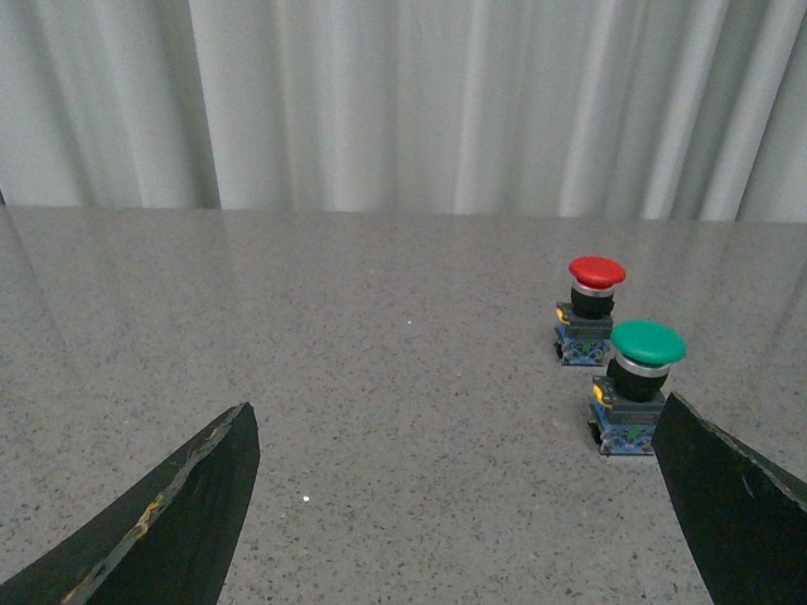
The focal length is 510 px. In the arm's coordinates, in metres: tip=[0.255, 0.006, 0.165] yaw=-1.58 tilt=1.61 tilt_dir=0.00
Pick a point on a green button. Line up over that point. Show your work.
Green button: at (638, 401)
Spot straight below the gripper: below the picture
Gap right in the picture ~ 0.123 m
Gap up in the picture ~ 0.142 m
Picture right, in the arm's axes = (cos(yaw), sin(yaw)) = (cos(-1.58), sin(-1.58)) = (-0.009, -1.000)
Picture up, in the arm's axes = (-sin(yaw), cos(yaw)) = (1.000, -0.009)
Move = gap right * picture right + gap up * picture up = 0.123 * (-0.009, -1.000) + 0.142 * (1.000, -0.009) = (0.141, -0.124) m
Target = tip + move = (0.255, 0.006) + (0.141, -0.124) = (0.396, -0.118) m
Distance to move = sqrt(0.141**2 + (-0.124)**2) = 0.188 m
Already lined up (within 0.02 m)? 0.188 >= 0.02, so no
